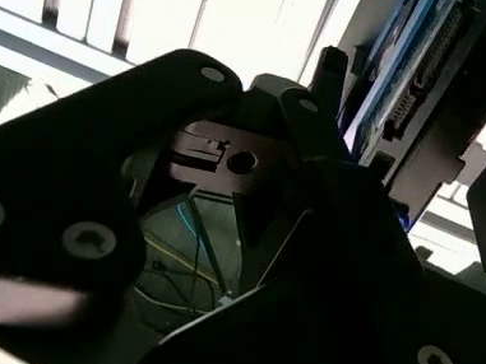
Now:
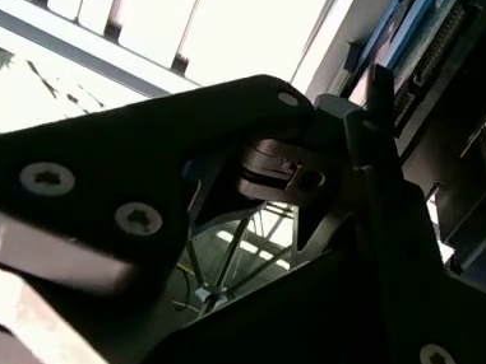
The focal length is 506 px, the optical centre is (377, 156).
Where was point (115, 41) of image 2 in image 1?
[123, 58]
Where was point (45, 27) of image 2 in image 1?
[55, 49]
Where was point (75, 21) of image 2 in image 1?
[84, 40]
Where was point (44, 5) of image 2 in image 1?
[53, 28]
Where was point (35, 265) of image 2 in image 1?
moved
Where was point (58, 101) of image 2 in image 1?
hidden
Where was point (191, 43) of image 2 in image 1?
hidden
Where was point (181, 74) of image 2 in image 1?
hidden
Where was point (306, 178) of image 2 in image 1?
moved
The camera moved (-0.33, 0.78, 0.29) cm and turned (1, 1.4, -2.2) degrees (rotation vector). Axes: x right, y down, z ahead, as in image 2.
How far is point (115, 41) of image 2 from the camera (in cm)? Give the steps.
Match in image 1: (123, 58)
Lens distortion: small
Without the rotation = (123, 58) rotated by (-1, -1.4, 2.2) degrees = (112, 56)
Disparity in y = 56 - 41 = 15 px
Pixels from centre = 56 - 156 = -100 px
Depth = (focal length * move down - pixels from centre * move ahead) / disparity = (506 * 0.78 - (-100) * 0.29) / 15 = (394.68 - (-29)) / 15 = 423.68 / 15 = 28.2 cm
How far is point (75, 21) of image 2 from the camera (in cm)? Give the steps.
Match in image 1: (84, 40)
Lens distortion: small
Without the rotation = (84, 40) rotated by (-1, -1.4, 2.2) degrees = (73, 36)
Disparity in y = 36 - 21 = 15 px
Pixels from centre = 36 - 156 = -120 px
Depth = (focal length * move down - pixels from centre * move ahead) / disparity = (506 * 0.78 - (-120) * 0.29) / 15 = (394.68 - (-34.8)) / 15 = 429.48 / 15 = 28.6 cm
